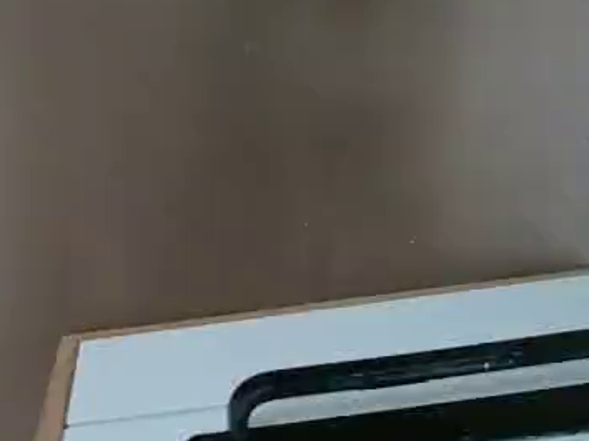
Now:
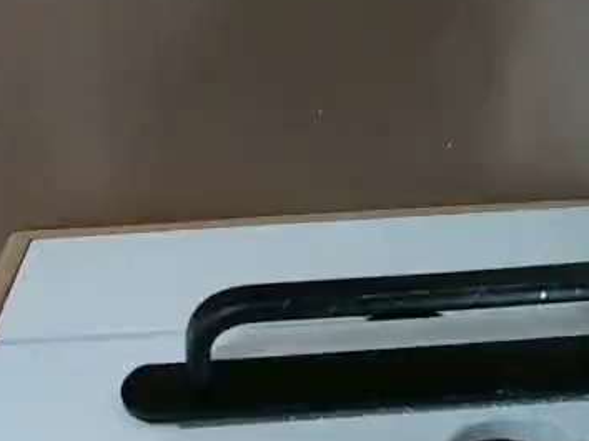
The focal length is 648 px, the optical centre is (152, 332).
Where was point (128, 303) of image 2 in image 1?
[170, 388]
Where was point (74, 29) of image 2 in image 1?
[108, 177]
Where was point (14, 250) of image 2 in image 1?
[68, 350]
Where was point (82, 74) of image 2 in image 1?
[116, 209]
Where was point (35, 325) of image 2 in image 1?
[100, 410]
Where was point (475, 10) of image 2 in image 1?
[416, 142]
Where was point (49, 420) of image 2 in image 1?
out of view
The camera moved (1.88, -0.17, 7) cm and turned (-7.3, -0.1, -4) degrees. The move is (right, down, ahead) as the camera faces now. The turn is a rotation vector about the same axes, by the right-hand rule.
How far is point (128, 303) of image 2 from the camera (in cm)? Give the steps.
In image 1: (170, 388)
Lens distortion: small
Corrected for the turn = (170, 388) rotated by (7.3, 0.1, 4) degrees = (170, 307)
Shift in x = 170 - 128 = 42 px
Pixels from centre = 170 - 152 = 18 px
Depth = (focal length * move right - pixels from centre * move ahead) / shift = (648 * 1.88 - 18 * 7) / 42 = (1218.24 - 126) / 42 = 1092.24 / 42 = 26.0 cm
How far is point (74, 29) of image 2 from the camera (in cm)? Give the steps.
In image 1: (108, 177)
Lens distortion: small
Corrected for the turn = (108, 177) rotated by (7.3, 0.1, 4) degrees = (122, 84)
Shift in y = 84 - 29 = 55 px
Pixels from centre = 84 - 332 = -248 px
Depth = (focal length * move down - pixels from centre * move ahead) / shift = (648 * (-0.17) - (-248) * 7) / 55 = (-110.16 - (-1736)) / 55 = 1625.84 / 55 = 29.6 cm
